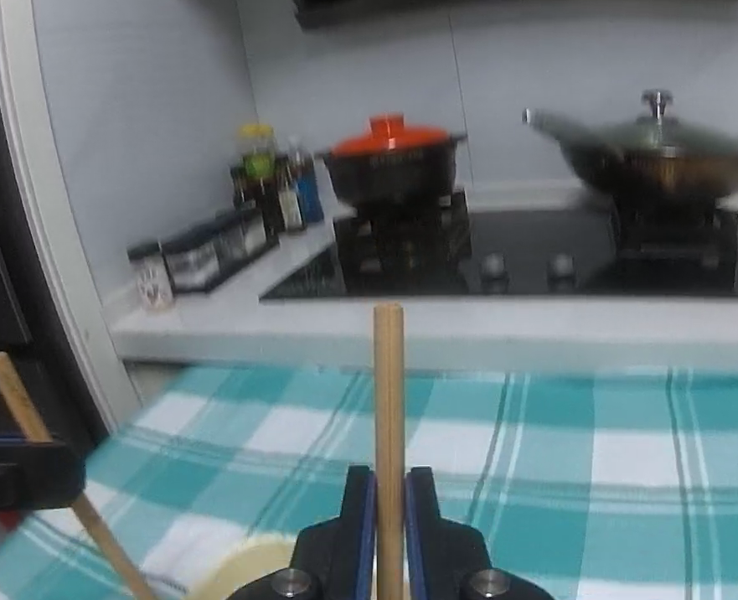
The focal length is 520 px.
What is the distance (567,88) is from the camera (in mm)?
905

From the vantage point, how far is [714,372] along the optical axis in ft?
1.453

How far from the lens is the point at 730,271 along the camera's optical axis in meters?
0.557

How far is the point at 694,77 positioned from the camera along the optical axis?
2.593 ft

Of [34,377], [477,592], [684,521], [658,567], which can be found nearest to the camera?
[477,592]

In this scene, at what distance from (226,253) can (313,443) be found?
19.79 inches

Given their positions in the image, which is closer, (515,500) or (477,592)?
(477,592)

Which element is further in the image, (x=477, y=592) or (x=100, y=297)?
(x=100, y=297)

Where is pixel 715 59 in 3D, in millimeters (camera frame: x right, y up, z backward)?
(663, 487, -756)

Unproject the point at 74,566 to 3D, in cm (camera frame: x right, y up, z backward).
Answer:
(-27.7, -23.9, -37.2)

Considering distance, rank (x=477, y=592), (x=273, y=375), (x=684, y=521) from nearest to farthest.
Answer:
(x=477, y=592) < (x=684, y=521) < (x=273, y=375)

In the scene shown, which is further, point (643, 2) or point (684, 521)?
point (643, 2)

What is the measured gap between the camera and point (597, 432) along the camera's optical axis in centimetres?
43.0

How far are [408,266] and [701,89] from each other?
697 millimetres

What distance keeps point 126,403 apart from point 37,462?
75.3cm

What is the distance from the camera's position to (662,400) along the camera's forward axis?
446 mm

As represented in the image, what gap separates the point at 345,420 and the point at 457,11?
835 millimetres

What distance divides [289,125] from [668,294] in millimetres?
909

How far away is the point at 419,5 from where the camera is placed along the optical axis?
0.926 metres

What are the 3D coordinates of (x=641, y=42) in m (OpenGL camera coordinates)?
(0.517, 0.513, -0.807)

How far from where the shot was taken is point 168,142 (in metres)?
0.894

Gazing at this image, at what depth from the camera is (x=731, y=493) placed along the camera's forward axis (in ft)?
1.044

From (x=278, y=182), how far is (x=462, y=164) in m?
0.391
